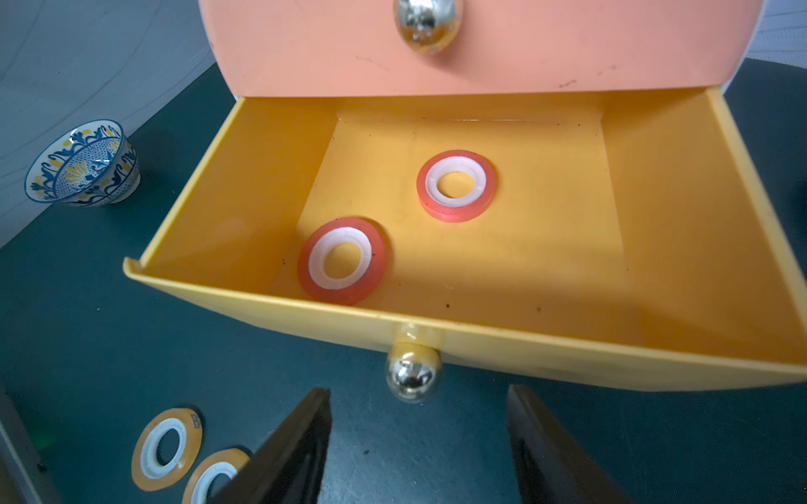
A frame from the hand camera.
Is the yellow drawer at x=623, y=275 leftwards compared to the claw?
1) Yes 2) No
2

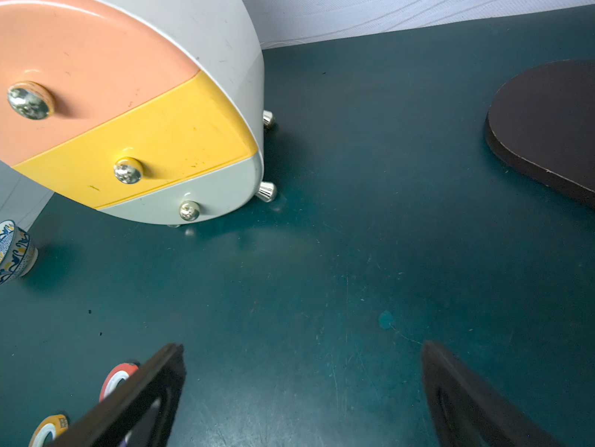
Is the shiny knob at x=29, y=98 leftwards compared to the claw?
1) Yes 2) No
1

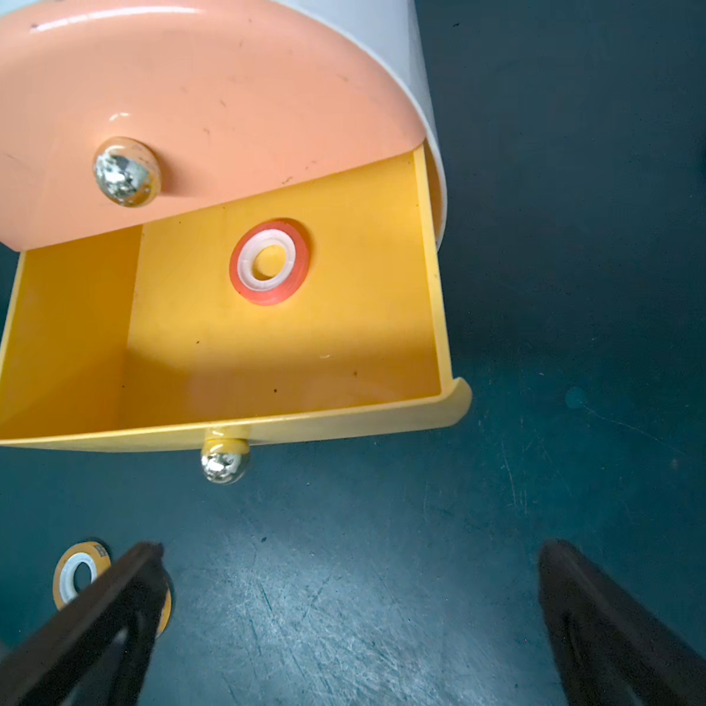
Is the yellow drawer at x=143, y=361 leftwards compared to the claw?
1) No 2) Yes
2

